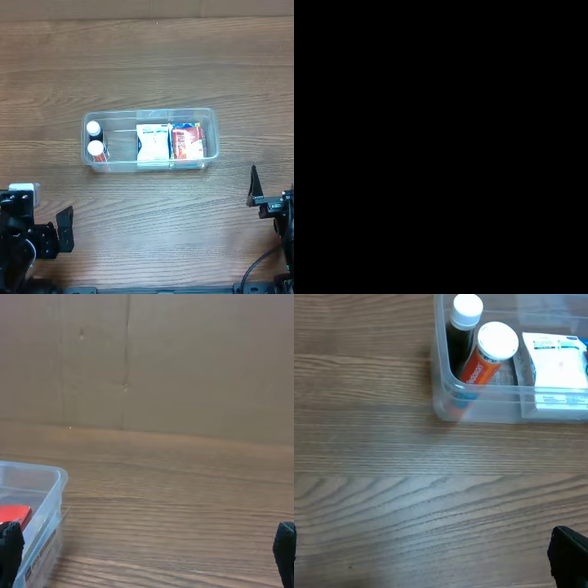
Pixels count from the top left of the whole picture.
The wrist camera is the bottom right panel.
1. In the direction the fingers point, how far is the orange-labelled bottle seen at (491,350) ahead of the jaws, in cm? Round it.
15 cm
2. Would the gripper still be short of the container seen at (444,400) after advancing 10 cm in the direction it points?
yes
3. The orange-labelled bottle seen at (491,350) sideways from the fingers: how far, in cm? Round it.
5 cm right
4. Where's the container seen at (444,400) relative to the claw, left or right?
right
